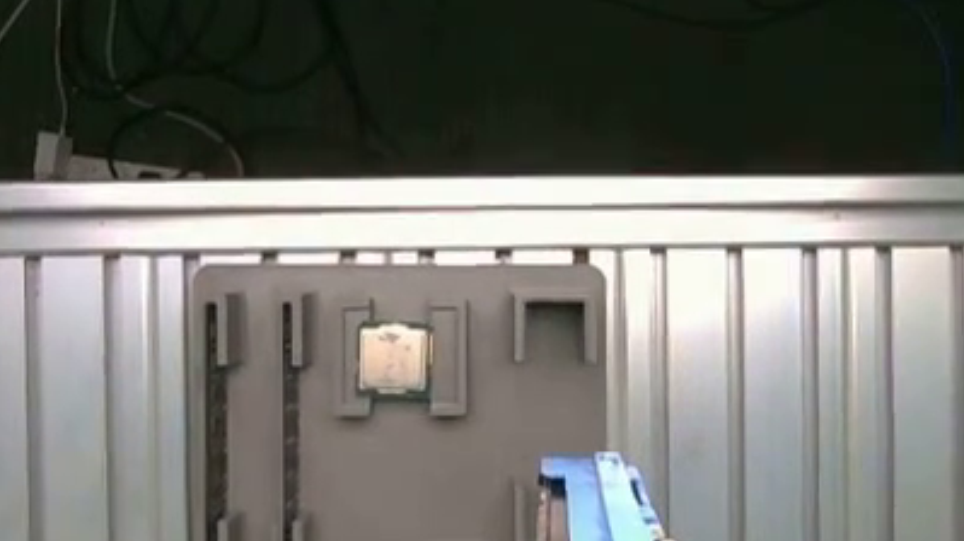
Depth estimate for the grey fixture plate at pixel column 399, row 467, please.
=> 47.9 centimeters or so.
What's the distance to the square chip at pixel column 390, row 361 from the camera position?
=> The camera is 46.9 centimeters from the square chip at pixel column 390, row 361.
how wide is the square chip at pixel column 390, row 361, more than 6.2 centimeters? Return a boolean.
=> False
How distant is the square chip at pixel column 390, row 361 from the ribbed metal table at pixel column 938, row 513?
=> Roughly 29.7 centimeters in a straight line.
